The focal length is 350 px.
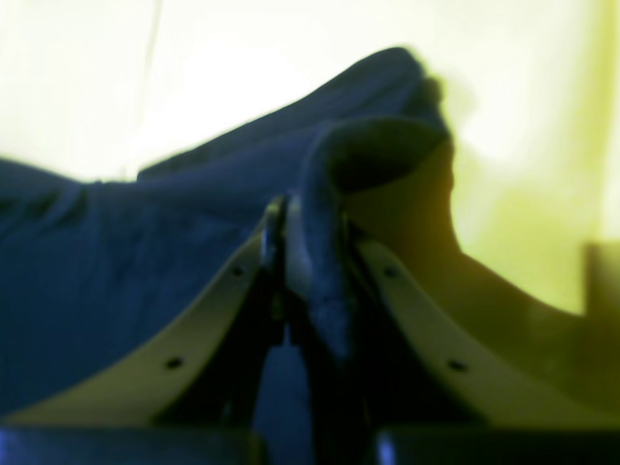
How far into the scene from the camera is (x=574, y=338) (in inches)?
4.73

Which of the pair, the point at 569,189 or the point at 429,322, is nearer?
the point at 429,322

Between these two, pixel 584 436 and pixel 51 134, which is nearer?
pixel 584 436

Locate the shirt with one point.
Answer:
[57,270]

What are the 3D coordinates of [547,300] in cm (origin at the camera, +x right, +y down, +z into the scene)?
(8.4, 2.4, 12.4)

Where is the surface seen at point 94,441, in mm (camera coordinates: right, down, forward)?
(-22, 22, 36)

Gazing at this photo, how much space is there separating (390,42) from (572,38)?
0.07 meters

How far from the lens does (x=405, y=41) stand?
157mm

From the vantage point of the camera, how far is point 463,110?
14.3 centimetres

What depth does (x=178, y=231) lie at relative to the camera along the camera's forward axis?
7.13 inches

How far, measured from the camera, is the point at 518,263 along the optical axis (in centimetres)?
12.9

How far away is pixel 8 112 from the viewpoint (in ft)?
1.05

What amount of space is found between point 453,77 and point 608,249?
0.09 metres

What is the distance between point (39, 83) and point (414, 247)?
342 millimetres

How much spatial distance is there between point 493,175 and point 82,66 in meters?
0.30

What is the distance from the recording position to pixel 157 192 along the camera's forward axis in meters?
0.19

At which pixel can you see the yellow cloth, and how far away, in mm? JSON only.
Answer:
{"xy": [543, 97], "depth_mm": 132}

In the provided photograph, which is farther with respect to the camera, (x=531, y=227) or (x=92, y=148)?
(x=92, y=148)

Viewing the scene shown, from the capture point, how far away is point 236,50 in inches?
7.99
